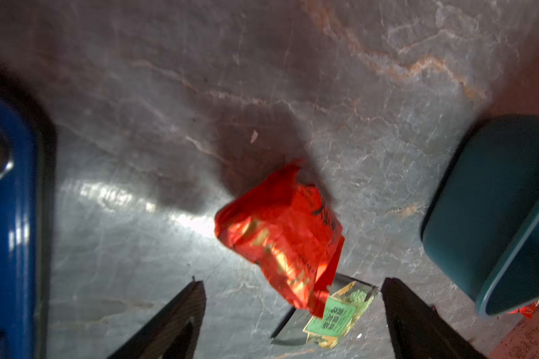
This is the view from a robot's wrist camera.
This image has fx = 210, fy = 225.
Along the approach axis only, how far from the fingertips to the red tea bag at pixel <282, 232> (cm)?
0.9cm
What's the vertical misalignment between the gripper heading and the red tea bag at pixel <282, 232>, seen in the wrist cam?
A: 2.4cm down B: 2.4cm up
B
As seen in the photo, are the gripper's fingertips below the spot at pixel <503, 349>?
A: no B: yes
A
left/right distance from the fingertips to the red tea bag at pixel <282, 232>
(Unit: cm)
0.5cm to the left
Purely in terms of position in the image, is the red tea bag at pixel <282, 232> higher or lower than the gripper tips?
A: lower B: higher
B
